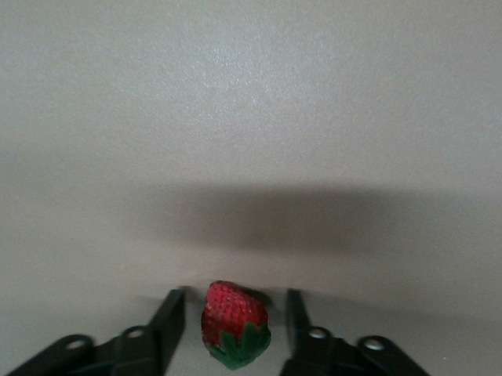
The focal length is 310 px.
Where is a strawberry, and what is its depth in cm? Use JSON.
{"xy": [236, 333], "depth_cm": 13.3}
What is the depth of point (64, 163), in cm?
15.1
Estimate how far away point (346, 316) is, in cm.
15.1
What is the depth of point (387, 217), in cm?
14.3
